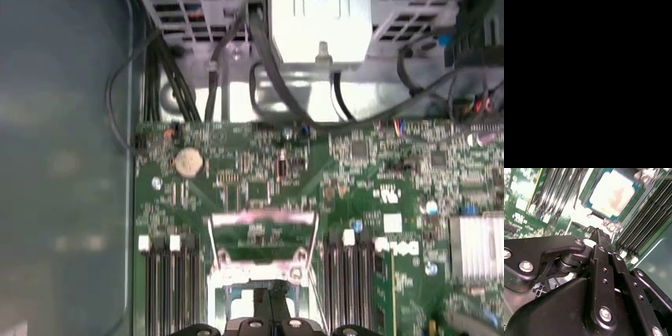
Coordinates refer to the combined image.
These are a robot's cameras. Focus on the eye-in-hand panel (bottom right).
Question: depth from camera for the cpu near (614, 191)
(Unit: cm)
Answer: 18.1 centimetres

Question: The spot at (547, 264) or the spot at (622, 237), farther from camera?
Answer: the spot at (622, 237)

Question: Depth to the spot at (507, 258), please. (Unit: cm)
Answer: 7.1 centimetres

